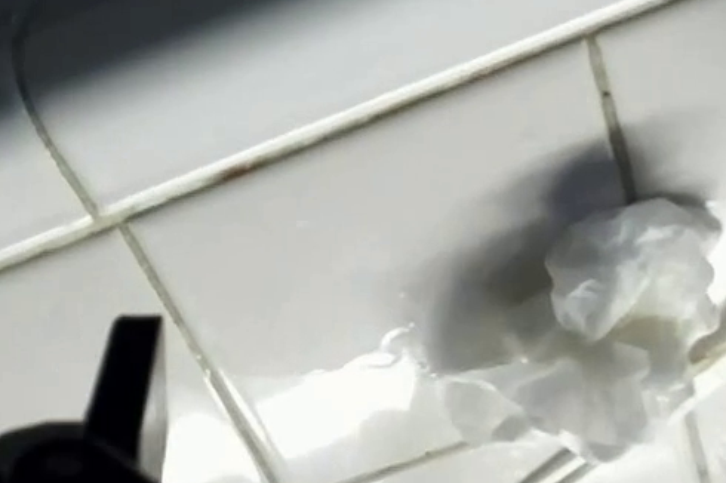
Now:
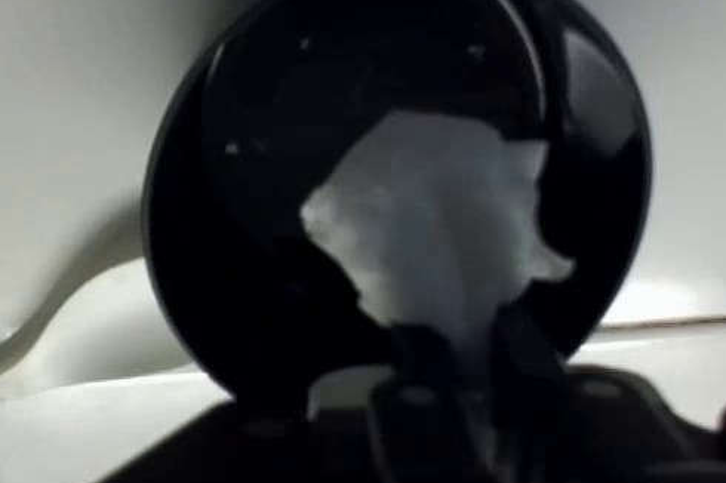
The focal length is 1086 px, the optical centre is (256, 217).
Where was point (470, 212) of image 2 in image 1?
out of view
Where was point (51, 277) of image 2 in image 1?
out of view
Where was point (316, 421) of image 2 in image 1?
on the gripper
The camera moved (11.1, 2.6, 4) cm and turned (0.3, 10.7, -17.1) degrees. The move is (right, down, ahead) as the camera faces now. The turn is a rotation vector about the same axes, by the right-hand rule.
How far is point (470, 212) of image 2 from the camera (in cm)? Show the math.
Match in image 1: out of view, so can't triangulate
Estimated depth ≈ 15.9 cm
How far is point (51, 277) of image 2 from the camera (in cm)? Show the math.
Match in image 1: out of view, so can't triangulate
Estimated depth ≈ 24.7 cm
